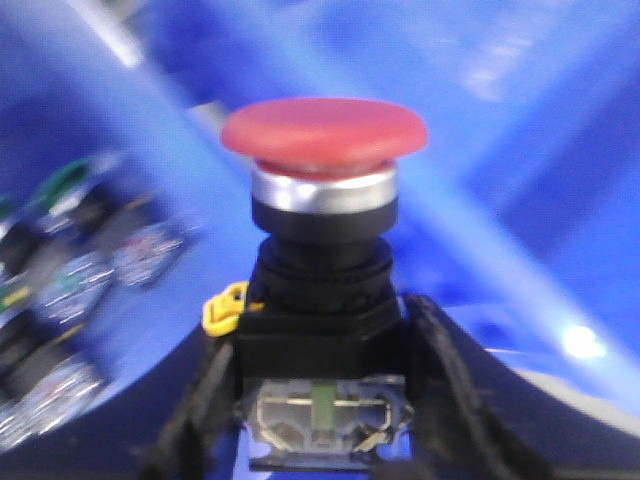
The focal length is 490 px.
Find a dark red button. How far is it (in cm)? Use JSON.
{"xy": [325, 137], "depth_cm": 8.6}
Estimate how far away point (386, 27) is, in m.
0.388
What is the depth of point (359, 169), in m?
0.091
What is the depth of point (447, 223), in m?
0.172
